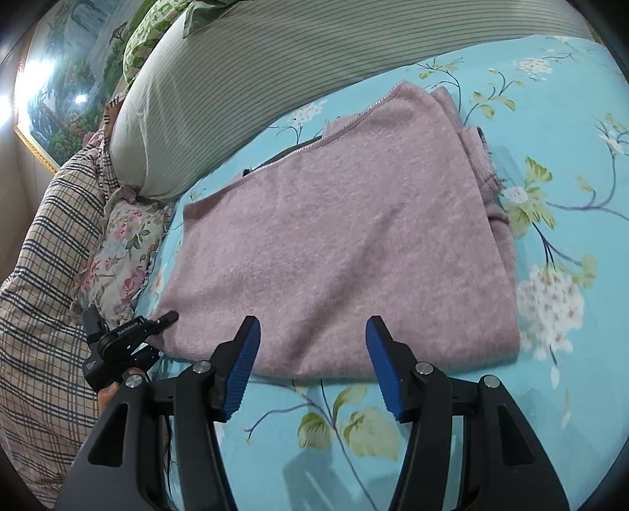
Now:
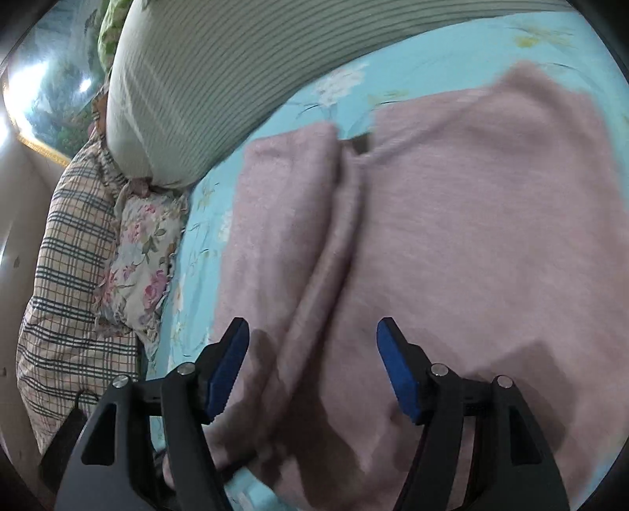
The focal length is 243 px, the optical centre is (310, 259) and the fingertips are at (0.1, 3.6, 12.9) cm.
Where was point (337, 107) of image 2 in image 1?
[304, 128]
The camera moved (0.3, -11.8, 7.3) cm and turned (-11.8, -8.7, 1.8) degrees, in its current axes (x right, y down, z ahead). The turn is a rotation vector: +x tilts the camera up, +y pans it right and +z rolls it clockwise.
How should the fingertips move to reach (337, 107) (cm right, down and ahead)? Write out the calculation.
Same point in image 1: (304, 128)
Lens distortion: noticeable, but triangulation still works here
Corrected for the turn = (304, 128) rotated by (11.8, 8.7, -1.8) degrees = (337, 53)
Disparity in y = 53 - 107 = -54 px
Pixels from centre = 53 - 259 = -206 px
Depth = (focal length * move down - pixels from centre * move ahead) / disparity = (243 * (-11.8) - (-206) * 7.3) / (-54) = (-2867.4 - (-1503.8)) / (-54) = -1363.6 / (-54) = 25.3 cm
Right of the camera ~ 3.3 cm
Down from the camera ~ -18.4 cm
Offset = (right, down, depth) - fingertips = (3.3, -18.4, 25.3) - (0.1, 3.6, 12.9) = (3.2, -22.0, 12.4) cm
Between the fingers? no
